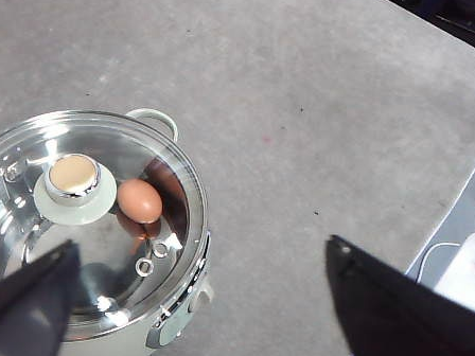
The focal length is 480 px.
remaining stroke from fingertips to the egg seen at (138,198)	0.361 m
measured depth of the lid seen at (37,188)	0.429 m
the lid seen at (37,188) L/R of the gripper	left
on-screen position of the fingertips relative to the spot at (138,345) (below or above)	above
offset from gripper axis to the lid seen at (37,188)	left 0.146 m / down 0.105 m
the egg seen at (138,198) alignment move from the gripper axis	left 0.070 m / down 0.156 m
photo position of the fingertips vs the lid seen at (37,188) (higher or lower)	lower
